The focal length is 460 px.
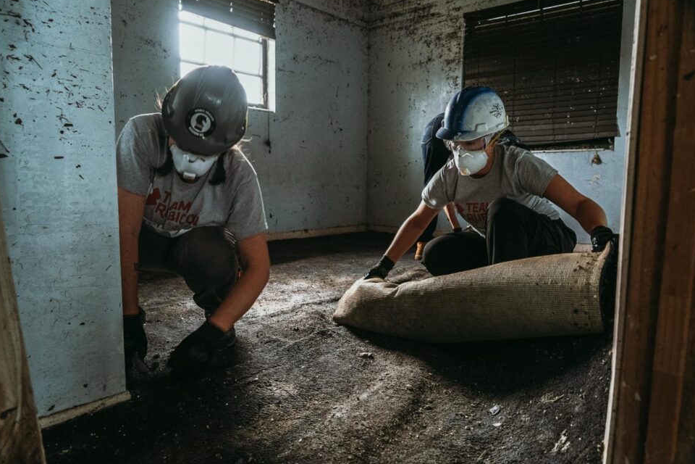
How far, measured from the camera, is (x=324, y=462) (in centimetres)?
106

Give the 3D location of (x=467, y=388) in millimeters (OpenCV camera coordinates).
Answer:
(363, 476, 1412)

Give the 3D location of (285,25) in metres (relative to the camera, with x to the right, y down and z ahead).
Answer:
(-0.60, -2.01, 4.53)

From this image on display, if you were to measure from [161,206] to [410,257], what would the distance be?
8.21 feet

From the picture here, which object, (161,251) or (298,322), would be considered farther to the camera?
(298,322)

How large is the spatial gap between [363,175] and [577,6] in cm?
264

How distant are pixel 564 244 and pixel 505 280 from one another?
2.08 ft

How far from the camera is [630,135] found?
2.06ft

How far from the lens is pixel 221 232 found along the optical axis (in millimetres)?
1625

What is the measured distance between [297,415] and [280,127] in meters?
3.71

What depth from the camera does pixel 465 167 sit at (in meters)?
1.92

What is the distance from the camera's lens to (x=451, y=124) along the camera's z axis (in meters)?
1.90

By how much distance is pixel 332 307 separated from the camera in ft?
7.33

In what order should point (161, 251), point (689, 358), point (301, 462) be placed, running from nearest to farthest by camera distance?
point (689, 358) < point (301, 462) < point (161, 251)

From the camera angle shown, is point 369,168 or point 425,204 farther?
point 369,168

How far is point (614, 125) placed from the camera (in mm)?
3919

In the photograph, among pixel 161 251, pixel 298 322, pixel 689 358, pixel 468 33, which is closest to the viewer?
pixel 689 358

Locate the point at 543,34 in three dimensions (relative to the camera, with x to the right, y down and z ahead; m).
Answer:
(1.75, -1.77, 4.21)

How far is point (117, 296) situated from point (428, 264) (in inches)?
55.4

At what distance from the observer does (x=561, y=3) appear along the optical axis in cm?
411

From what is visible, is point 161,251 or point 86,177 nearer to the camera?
point 86,177

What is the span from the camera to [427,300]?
5.36 feet

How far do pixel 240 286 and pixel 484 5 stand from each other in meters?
4.21
